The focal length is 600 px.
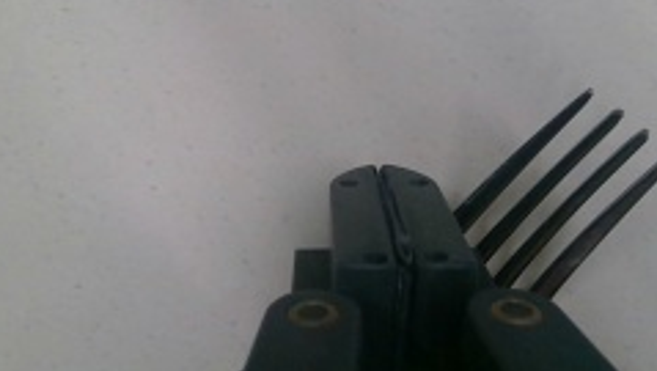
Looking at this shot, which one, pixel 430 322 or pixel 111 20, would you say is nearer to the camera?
pixel 430 322

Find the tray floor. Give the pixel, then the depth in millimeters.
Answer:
(23, 56), 113 millimeters

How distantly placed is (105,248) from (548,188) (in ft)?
0.274

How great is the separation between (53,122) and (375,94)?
0.201 feet

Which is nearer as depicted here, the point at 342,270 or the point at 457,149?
the point at 342,270

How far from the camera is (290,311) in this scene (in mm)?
73

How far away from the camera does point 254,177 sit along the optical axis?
0.368 feet

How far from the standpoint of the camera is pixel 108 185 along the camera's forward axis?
0.366 feet

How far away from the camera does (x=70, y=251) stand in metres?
0.110

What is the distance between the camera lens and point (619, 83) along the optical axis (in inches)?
4.50

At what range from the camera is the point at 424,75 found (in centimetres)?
11.4

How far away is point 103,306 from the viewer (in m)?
0.110

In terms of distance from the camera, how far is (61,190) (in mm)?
111

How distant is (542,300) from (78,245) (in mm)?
82

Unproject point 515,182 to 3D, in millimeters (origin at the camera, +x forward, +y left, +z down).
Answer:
(113, -35, -1)

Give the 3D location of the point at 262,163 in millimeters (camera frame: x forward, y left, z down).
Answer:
(112, 12, -4)

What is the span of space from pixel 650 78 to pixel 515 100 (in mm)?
27
